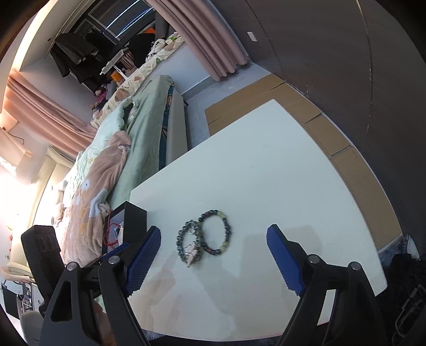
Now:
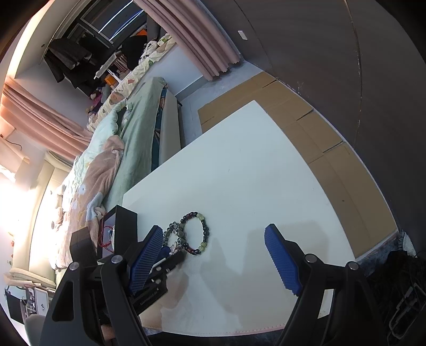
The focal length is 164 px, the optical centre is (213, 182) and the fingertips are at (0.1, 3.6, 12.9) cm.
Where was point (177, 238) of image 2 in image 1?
[195, 237]
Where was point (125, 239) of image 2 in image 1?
[134, 238]
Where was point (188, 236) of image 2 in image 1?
[206, 235]
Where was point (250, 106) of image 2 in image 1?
[269, 105]
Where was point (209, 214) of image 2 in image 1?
[231, 212]
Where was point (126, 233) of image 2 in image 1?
[135, 232]
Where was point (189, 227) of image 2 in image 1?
[208, 226]
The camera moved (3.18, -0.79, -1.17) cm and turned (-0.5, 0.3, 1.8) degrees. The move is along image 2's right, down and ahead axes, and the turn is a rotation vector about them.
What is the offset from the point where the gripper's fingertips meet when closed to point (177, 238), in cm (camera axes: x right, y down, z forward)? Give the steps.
In image 1: (195, 237)
Lens distortion: small
Corrected for the turn = (195, 237) rotated by (0.5, -0.3, -1.8) degrees = (196, 236)
Parallax in x = 196 − 177 = 19 px
Pixels from centre = 196 − 213 = -17 px
Depth = (focal length × move right − pixels from centre × move ahead) / parallax = (164 × 3.18 − (-17) × (-1.17)) / 19 = (521.52 − 19.89) / 19 = 501.63 / 19 = 26.4 cm
Right of the camera ≈ -6.0 cm
Down from the camera ≈ 9.5 cm
From the fingertips = (right, down, depth) − fingertips = (-6.0, 9.5, 26.4) − (0.1, 3.6, 12.9) = (-6.1, 5.9, 13.5) cm
Between the fingers? no
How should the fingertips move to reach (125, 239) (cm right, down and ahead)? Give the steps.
In image 1: (134, 238)
Lens distortion: too large to triangulate
Depth by eye ≈ 29.2 cm
Right of the camera ≈ -18.2 cm
Down from the camera ≈ 12.0 cm
From the fingertips = (right, down, depth) − fingertips = (-18.2, 12.0, 29.2) − (0.1, 3.6, 12.9) = (-18.3, 8.4, 16.3) cm
Between the fingers? no
